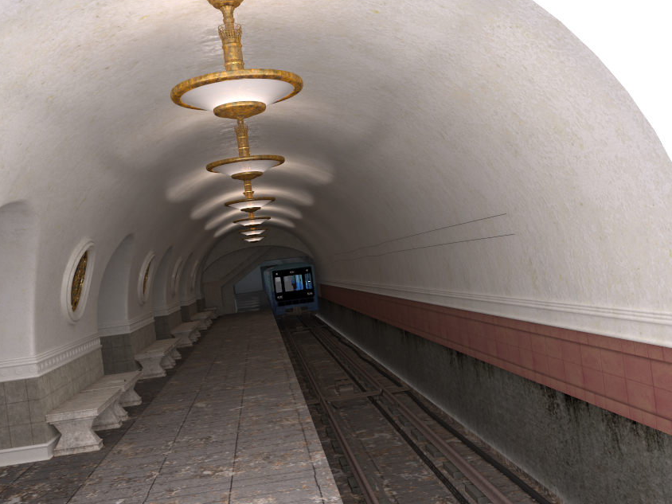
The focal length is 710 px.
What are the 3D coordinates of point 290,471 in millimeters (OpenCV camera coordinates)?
(-425, 2041, 6506)

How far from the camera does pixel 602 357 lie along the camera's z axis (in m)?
6.19

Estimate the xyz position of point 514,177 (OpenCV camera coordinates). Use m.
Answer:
(1.73, -0.72, 6.88)

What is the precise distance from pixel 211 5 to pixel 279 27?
82 centimetres

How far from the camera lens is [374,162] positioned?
10.7m

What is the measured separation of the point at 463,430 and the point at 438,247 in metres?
2.96

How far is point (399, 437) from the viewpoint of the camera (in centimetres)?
1169

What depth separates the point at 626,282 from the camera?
560 centimetres

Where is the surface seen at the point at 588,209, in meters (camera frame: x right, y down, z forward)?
(2.07, -0.35, 5.84)

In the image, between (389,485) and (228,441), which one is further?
(389,485)

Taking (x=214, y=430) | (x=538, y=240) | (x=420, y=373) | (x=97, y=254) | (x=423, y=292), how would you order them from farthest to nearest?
(x=420, y=373) → (x=423, y=292) → (x=97, y=254) → (x=214, y=430) → (x=538, y=240)

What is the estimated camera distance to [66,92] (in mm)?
5962

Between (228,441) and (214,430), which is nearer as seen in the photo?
(228,441)

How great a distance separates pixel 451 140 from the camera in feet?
24.9

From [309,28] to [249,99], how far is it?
1.39 meters

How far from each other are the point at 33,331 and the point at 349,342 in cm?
1752

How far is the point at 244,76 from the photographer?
16.2 feet

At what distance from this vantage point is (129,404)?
36.8 feet

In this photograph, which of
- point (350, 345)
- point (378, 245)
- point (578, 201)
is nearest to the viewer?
point (578, 201)

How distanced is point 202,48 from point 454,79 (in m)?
2.32

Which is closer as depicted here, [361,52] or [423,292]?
[361,52]

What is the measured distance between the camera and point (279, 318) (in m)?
35.1

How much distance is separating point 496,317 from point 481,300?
0.46 meters
